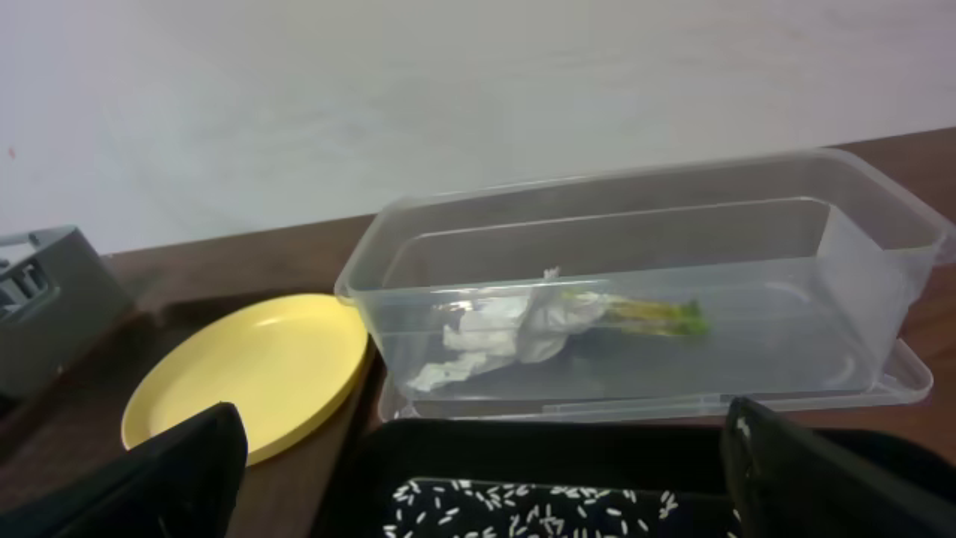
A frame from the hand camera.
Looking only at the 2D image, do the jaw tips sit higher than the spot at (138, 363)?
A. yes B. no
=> B
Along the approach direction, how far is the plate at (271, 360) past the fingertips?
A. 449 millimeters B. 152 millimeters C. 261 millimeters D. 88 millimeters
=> C
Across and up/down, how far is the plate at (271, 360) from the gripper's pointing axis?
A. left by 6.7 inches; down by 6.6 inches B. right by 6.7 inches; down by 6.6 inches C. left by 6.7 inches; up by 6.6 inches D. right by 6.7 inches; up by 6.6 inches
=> A
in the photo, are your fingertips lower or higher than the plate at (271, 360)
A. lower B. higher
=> A
